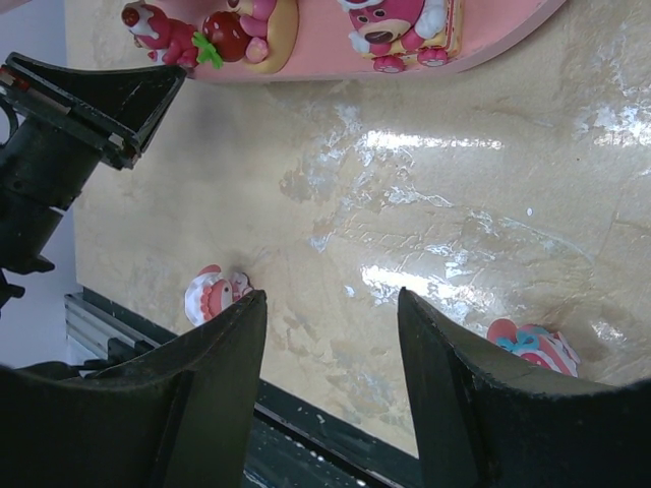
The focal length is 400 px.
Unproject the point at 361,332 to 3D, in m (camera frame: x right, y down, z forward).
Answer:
(0.021, 0.062, 0.301)

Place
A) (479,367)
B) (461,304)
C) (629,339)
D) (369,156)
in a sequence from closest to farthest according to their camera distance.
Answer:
(479,367) < (629,339) < (461,304) < (369,156)

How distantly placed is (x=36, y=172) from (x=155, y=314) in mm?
258

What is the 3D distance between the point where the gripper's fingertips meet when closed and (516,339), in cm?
9.6

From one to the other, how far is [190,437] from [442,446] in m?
0.052

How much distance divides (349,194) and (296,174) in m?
0.057

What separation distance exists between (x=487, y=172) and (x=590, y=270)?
0.248ft

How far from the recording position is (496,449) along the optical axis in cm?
6.0

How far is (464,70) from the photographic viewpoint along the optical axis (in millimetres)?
219

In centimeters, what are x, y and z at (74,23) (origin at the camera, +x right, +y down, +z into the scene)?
(-38.8, -33.9, 59.2)

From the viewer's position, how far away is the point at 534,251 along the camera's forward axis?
220 mm

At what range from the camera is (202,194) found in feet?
1.368

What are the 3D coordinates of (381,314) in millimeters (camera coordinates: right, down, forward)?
(35, 46, 288)

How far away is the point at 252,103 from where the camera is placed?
0.355m

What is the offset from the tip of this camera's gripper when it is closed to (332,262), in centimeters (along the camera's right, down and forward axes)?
(0.0, -0.8, 16.4)

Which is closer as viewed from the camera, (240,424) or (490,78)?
(240,424)

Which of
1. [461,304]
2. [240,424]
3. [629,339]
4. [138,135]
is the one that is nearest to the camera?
[240,424]

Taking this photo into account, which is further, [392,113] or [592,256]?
[392,113]

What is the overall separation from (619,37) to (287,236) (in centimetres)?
25.1

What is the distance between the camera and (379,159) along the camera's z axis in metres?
0.277

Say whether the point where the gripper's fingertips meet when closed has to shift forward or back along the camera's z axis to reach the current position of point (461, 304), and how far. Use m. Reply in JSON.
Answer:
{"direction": "forward", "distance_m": 0.100}

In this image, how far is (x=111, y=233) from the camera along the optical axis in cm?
57.0

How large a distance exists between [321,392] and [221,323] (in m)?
0.249

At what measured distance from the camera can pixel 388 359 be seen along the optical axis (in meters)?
0.288

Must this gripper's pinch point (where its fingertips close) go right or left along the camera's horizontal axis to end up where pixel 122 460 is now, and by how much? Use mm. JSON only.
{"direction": "left", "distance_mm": 28}

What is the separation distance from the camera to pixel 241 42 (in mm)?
259
